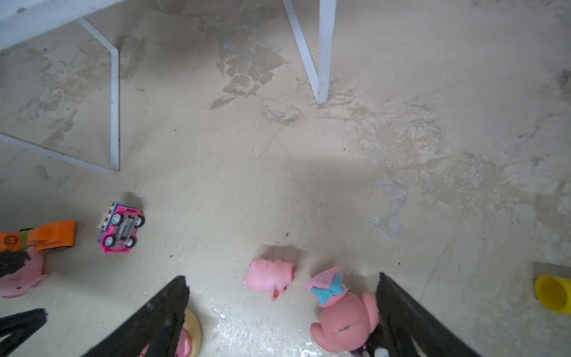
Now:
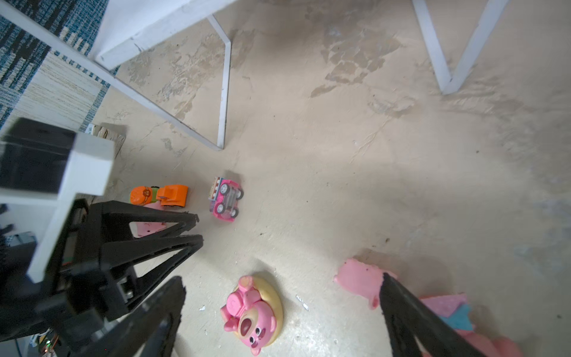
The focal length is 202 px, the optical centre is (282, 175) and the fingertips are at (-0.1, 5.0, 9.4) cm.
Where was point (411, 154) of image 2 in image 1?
[299, 156]
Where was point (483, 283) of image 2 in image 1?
[354, 252]
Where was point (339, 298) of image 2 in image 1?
[252, 298]
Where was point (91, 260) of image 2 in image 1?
out of view
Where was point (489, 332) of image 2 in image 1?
[360, 290]
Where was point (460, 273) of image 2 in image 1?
[340, 248]
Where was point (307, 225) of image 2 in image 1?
[218, 236]
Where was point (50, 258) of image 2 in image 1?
out of view
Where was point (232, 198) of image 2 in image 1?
[128, 227]
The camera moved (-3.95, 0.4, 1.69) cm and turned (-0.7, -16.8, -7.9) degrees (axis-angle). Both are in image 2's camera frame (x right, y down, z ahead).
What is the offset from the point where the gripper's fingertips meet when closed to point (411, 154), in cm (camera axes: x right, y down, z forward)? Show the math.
Same point in image 1: (299, 156)
Lens distortion: small
Without the rotation = (299, 156) rotated by (0.7, 16.8, 7.9) degrees = (365, 159)
Shift in x = 365 - 411 = -46 px
Pixels from centre = 365 - 282 = 83 px
Depth = (focal length × move right - pixels from centre × move ahead) / shift = (202 × (-3.95) - 83 × 1.69) / (-46) = (-797.9 - 140.27) / (-46) = -938.17 / (-46) = 20.4 cm
Right of the camera = (x - centre x) × depth / focal length = (411 - 282) × 20.4 / 202 = 13.0 cm
Down from the camera = (y - centre y) × depth / focal length = (154 - 175) × 20.4 / 202 = -2.1 cm
From the fingertips = (right, down, depth) - fingertips = (13.0, -2.1, 20.4) - (-0.1, 5.0, 9.4) = (13.1, -7.1, 11.0) cm
Between the fingers? no
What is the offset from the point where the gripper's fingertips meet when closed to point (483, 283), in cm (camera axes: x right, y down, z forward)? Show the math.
Same point in image 1: (354, 252)
Lens distortion: small
Without the rotation = (354, 252) rotated by (0.7, 16.8, 7.9) degrees = (416, 276)
Shift in x = 416 - 483 = -67 px
Pixels from centre = 416 - 282 = 134 px
Depth = (focal length × move right - pixels from centre × move ahead) / shift = (202 × (-3.95) - 134 × 1.69) / (-67) = (-797.9 - 226.46) / (-67) = -1024.36 / (-67) = 15.3 cm
Right of the camera ≈ 15.4 cm
Down from the camera ≈ 7.7 cm
From the fingertips = (right, down, depth) - fingertips = (15.4, 7.7, 15.3) - (-0.1, 5.0, 9.4) = (15.5, 2.7, 5.9) cm
Between the fingers? no
